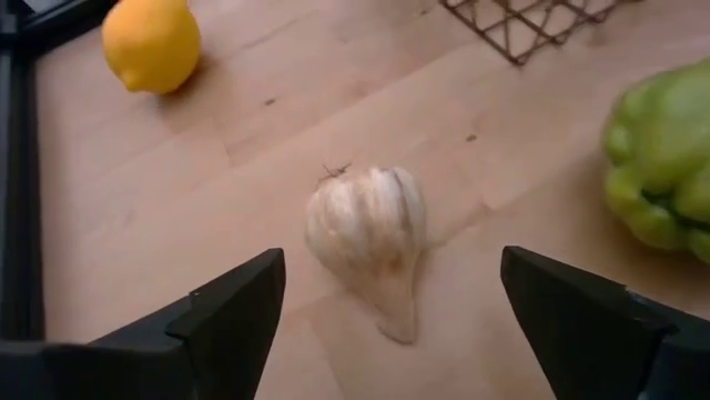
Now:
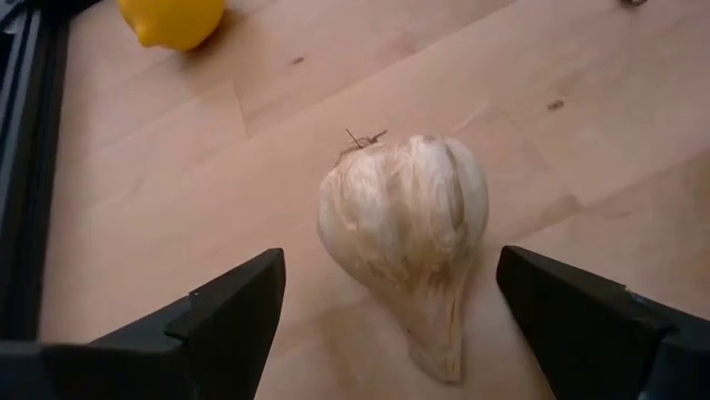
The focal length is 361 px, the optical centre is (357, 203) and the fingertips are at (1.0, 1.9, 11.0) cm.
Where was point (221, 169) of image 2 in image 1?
[210, 195]
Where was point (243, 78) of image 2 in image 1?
[222, 117]
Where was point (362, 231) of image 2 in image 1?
[341, 236]
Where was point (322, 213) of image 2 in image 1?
[310, 224]
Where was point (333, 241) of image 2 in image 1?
[318, 244]
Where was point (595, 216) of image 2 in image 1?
[501, 216]
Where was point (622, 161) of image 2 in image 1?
[517, 177]
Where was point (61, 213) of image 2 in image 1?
[53, 244]
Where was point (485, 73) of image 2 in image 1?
[420, 114]
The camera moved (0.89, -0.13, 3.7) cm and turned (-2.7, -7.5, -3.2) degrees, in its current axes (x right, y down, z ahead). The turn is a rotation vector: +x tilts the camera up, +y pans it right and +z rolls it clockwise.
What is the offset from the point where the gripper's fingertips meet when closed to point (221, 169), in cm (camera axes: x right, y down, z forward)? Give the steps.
Match in image 1: (210, 195)
Lens distortion: small
With the camera's turn undone = (210, 195) rotated by (2.7, 7.5, 3.2) degrees = (263, 172)
Parallax in x = 263 - 221 = 42 px
Pixels from centre = 263 - 357 = -94 px
Depth = (focal length * move right - pixels from centre * move ahead) / parallax = (361 * 0.89 - (-94) * 3.7) / 42 = (321.29 - (-347.8)) / 42 = 669.09 / 42 = 15.9 cm
Right of the camera = (x - centre x) * depth / focal length = (221 - 357) * 15.9 / 361 = -6.0 cm
Down from the camera = (y - centre y) * depth / focal length = (169 - 203) * 15.9 / 361 = -1.5 cm
Offset = (right, down, depth) - fingertips = (-6.0, -1.5, 15.9) - (1.0, 1.9, 11.0) = (-7.0, -3.4, 4.9) cm
Between the fingers? no
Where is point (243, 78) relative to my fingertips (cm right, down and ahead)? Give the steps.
Match in image 1: (222, 117)
Lens distortion: small
With the camera's turn undone = (222, 117) rotated by (2.7, 7.5, 3.2) degrees = (278, 97)
Parallax in x = 278 - 243 = 35 px
Pixels from centre = 278 - 357 = -79 px
Depth = (focal length * move right - pixels from centre * move ahead) / parallax = (361 * 0.89 - (-79) * 3.7) / 35 = (321.29 - (-292.3)) / 35 = 613.59 / 35 = 17.5 cm
Right of the camera = (x - centre x) * depth / focal length = (243 - 357) * 17.5 / 361 = -5.5 cm
Down from the camera = (y - centre y) * depth / focal length = (78 - 203) * 17.5 / 361 = -6.1 cm
Offset = (right, down, depth) - fingertips = (-5.5, -6.1, 17.5) - (1.0, 1.9, 11.0) = (-6.5, -8.0, 6.5) cm
Between the fingers? no
